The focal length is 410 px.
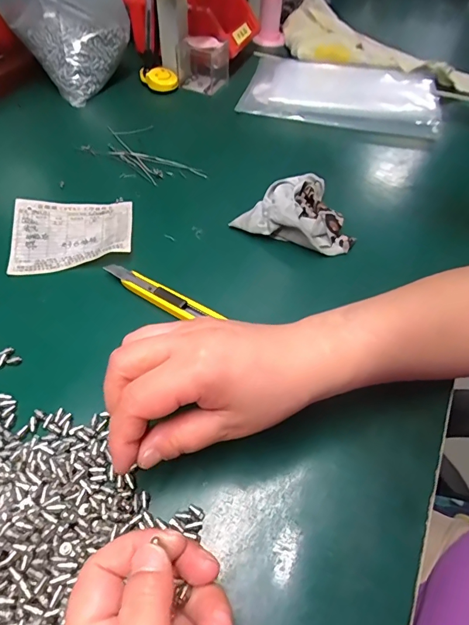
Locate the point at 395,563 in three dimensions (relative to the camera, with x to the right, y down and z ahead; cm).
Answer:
(9.0, 14.1, 23.3)

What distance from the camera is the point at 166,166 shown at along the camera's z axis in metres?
0.473

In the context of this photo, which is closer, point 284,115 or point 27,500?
point 27,500

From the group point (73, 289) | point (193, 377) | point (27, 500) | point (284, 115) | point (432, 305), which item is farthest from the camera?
point (284, 115)

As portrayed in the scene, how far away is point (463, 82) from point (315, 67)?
21.5 centimetres

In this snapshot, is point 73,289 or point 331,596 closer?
point 331,596

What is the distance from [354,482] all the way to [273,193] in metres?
0.287

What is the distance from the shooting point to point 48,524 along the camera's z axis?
22.5 centimetres

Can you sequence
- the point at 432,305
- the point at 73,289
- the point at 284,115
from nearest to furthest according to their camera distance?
the point at 432,305 → the point at 73,289 → the point at 284,115

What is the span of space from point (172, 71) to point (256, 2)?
0.263m

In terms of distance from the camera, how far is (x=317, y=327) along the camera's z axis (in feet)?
0.809

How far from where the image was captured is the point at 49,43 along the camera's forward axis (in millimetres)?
543

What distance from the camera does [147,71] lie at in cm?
60.5

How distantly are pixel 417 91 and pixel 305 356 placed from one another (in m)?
0.512

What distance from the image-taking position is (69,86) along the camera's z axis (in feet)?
1.832

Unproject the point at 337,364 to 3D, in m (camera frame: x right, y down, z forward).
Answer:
(0.058, 0.029, 0.235)

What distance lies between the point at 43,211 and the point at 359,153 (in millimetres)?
370

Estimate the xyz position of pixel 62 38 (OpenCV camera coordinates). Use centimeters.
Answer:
(-22.4, -35.8, 54.0)

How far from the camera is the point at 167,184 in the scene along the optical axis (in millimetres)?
448

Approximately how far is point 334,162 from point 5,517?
1.611 ft

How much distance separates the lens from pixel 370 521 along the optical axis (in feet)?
0.802

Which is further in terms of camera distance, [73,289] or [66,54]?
[66,54]

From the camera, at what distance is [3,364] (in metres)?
0.305
